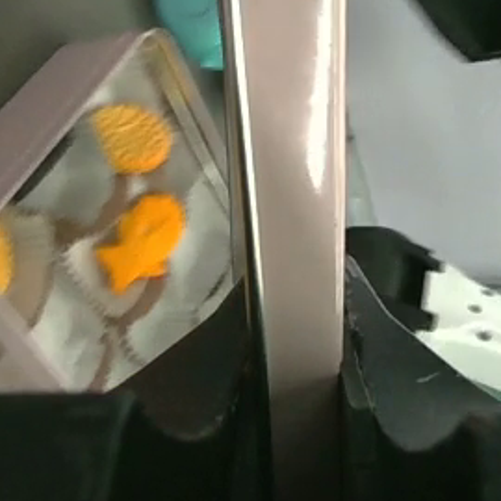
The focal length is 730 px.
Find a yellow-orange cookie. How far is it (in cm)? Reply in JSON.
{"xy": [134, 138], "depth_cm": 41.3}
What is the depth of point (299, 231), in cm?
7.6
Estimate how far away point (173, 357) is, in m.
0.092
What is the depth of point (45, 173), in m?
0.361
